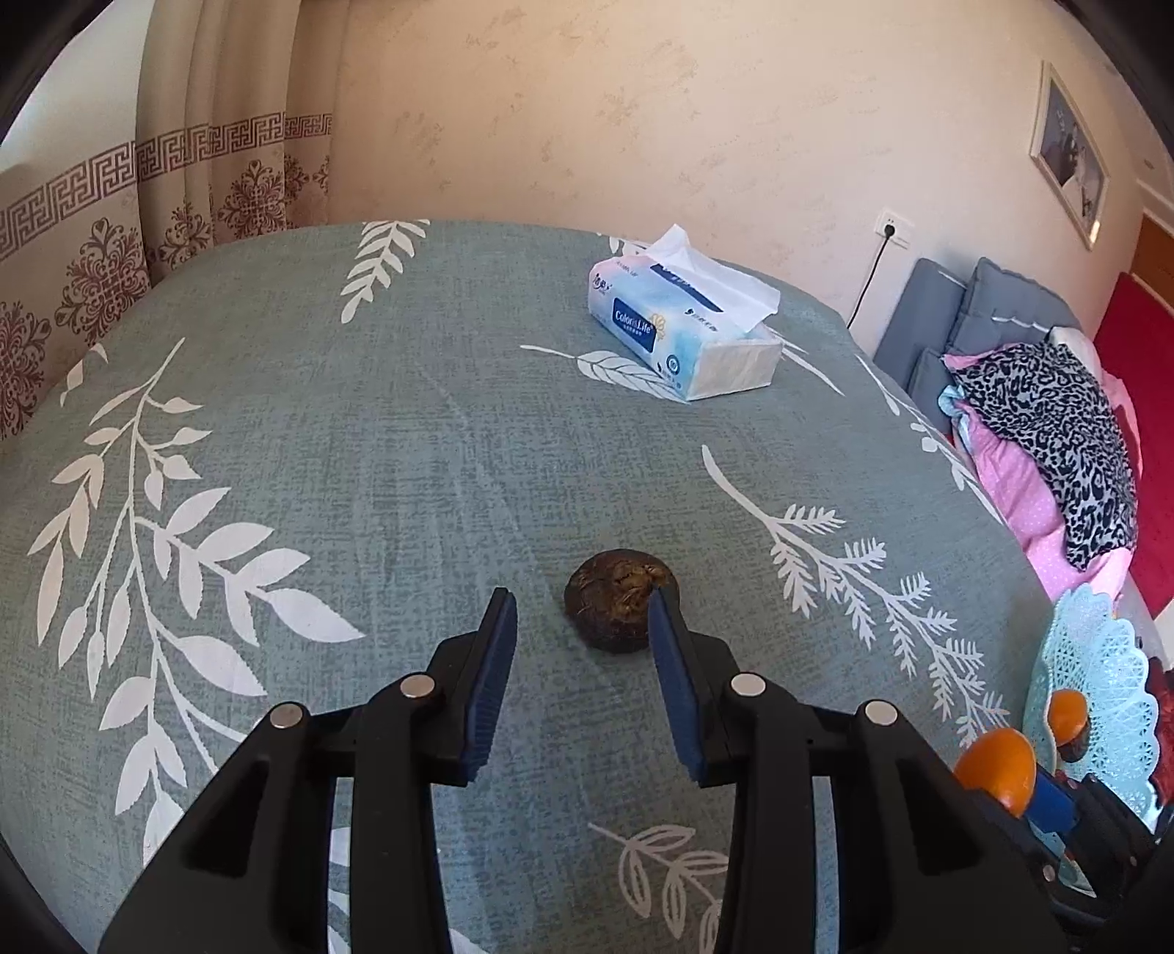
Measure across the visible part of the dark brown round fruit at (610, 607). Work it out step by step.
Real span ~ 3.9 cm
Endpoints: (587, 643), (646, 554)
Span in the image = sqrt((646 - 587)**2 + (643 - 554)**2) = 107 px
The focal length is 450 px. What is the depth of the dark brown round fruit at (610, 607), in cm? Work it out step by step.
Distance = focal length * real span / span in the image = 450 * 3.9 / 107 = 16.4 cm
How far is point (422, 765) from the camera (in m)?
0.061
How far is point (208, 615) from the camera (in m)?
0.126
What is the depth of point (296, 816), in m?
0.044
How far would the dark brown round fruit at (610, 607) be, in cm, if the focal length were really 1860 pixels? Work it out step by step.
Distance = focal length * real span / span in the image = 1860 * 3.9 / 107 = 67.8 cm
